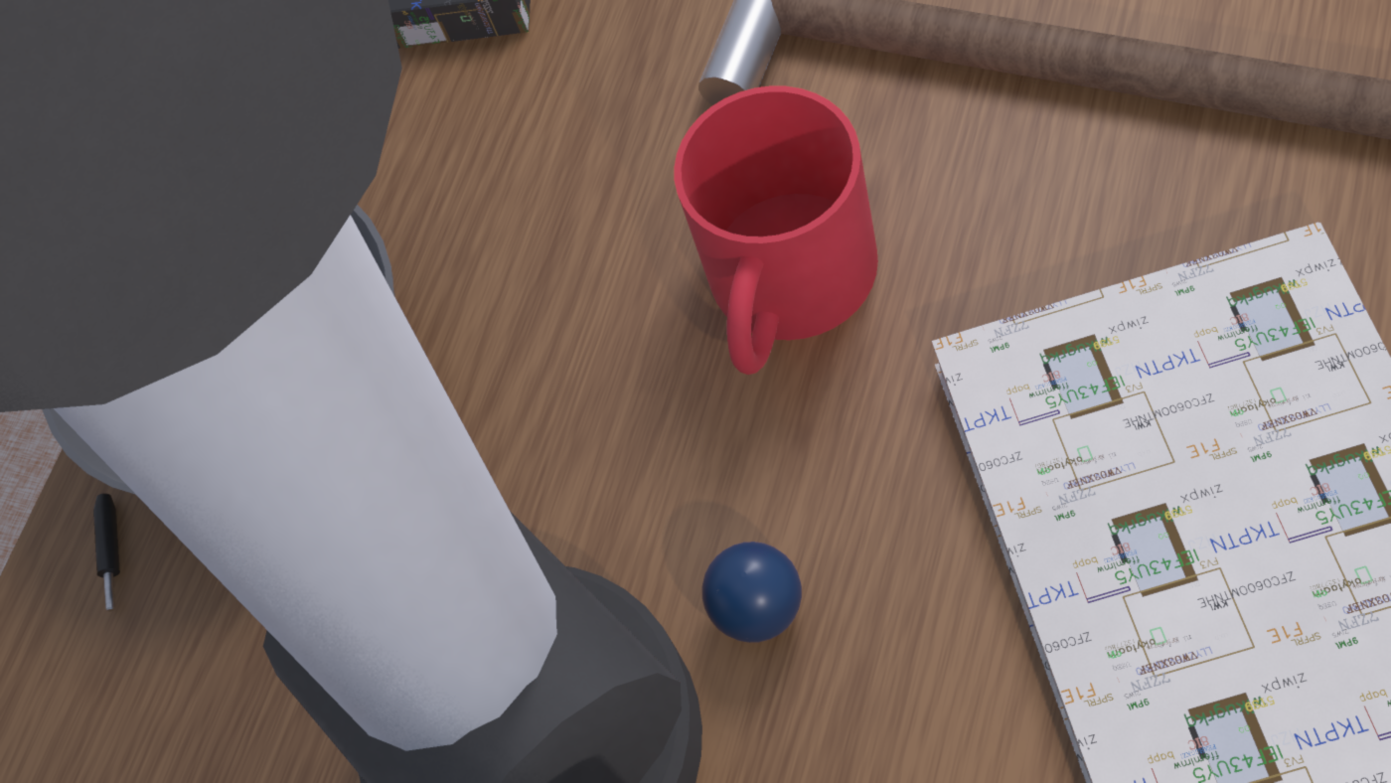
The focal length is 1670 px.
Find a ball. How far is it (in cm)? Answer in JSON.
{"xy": [751, 591], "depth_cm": 64.6}
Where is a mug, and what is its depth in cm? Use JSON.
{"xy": [776, 189], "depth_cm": 76.2}
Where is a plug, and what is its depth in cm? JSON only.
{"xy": [106, 546], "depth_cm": 74.3}
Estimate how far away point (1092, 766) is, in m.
0.609
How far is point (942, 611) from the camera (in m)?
0.669
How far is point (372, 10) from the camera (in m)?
0.283
